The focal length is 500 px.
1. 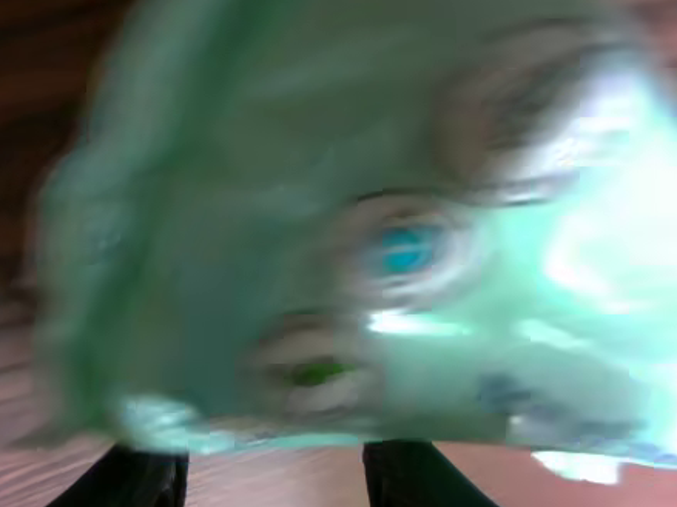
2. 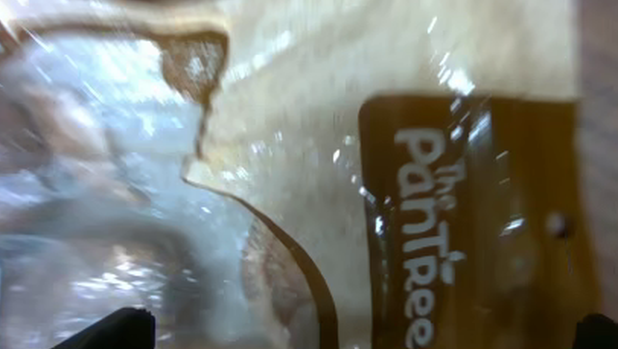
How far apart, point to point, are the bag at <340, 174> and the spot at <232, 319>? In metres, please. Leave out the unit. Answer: 0.048
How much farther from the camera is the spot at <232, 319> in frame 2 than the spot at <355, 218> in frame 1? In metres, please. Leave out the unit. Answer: 0.074
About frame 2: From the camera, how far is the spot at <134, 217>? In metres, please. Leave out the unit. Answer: 0.142
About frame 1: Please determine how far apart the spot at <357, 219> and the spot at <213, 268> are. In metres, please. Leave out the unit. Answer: 0.019
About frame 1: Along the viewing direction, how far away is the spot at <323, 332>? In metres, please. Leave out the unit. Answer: 0.064
